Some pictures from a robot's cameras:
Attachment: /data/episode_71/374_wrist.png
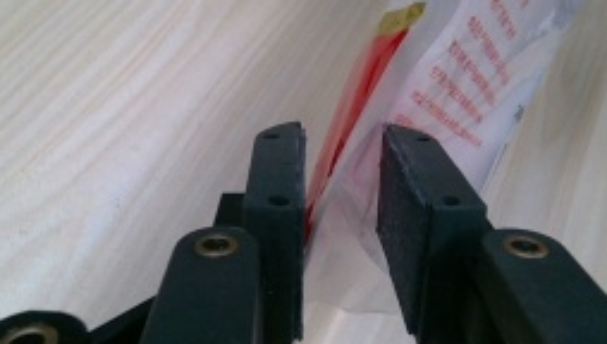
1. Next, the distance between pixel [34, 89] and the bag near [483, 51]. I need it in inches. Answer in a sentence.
My estimate is 8.1 in.
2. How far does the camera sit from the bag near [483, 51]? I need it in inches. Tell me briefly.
About 4.8 in.
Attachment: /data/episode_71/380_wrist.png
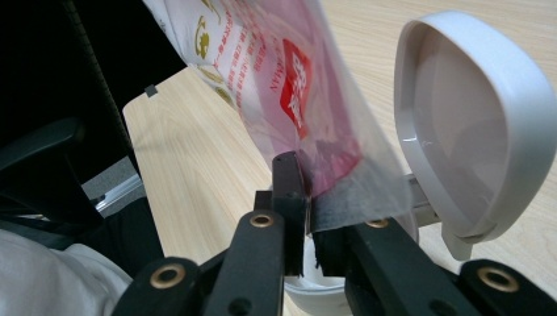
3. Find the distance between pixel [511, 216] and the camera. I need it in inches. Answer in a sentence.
I'd say 3.4 in.
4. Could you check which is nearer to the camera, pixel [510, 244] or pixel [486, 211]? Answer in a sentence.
I'd say pixel [486, 211].
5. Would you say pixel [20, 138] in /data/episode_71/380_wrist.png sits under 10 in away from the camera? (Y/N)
N
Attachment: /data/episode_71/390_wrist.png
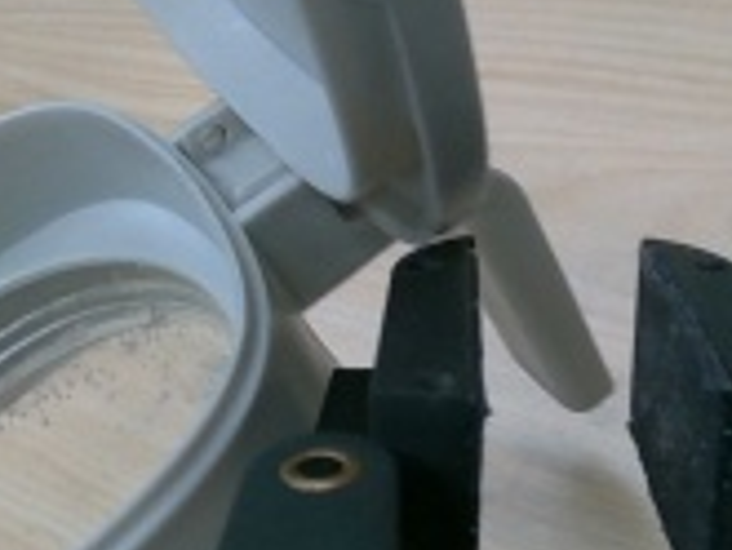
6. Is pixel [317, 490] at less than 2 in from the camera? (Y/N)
N
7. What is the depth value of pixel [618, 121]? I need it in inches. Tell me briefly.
9.4 in.
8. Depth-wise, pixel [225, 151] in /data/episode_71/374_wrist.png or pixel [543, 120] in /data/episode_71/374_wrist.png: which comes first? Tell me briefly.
Should be pixel [225, 151] in /data/episode_71/374_wrist.png.
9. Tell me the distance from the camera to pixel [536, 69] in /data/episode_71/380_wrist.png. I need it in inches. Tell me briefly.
Approximately 2.8 in.
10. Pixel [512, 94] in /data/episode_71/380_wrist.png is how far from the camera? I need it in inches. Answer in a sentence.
It's 2.7 in away.
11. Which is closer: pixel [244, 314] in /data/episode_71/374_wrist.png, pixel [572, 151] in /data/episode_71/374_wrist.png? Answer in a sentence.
The nearer one is pixel [244, 314] in /data/episode_71/374_wrist.png.
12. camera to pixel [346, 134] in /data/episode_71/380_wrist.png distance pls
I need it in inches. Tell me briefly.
About 2.8 in from the camera.
